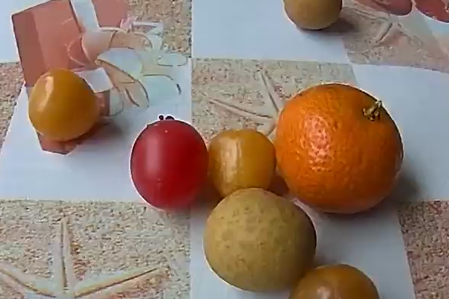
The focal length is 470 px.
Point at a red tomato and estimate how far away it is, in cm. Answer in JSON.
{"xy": [170, 163], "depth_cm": 12.5}
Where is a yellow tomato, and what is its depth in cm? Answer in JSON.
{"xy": [241, 161], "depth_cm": 12.9}
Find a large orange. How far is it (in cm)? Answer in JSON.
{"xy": [338, 147], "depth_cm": 11.5}
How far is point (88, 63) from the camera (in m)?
0.176
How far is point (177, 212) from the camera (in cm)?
13.7
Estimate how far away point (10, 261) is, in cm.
12.7
